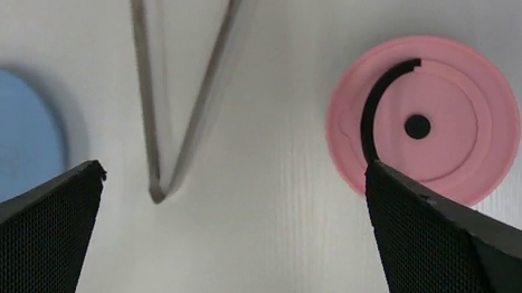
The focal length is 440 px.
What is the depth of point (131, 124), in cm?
44.1
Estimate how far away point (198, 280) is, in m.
0.42
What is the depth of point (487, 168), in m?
0.28
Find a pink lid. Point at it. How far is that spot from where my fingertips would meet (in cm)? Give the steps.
Where the fingertips would meet: at (230, 167), depth ≈ 14.9 cm
Pink lid: at (446, 121), depth ≈ 29.0 cm
Forward = object depth − fingertip depth = 29.0 − 14.9 = 14.1 cm
Right of the fingertips ≈ 14.0 cm
Down from the fingertips ≈ -1.1 cm
Distance = √(forward² + right² + down²) = √(14.1² + 14.0² + (-1.1)²) = 19.9 cm
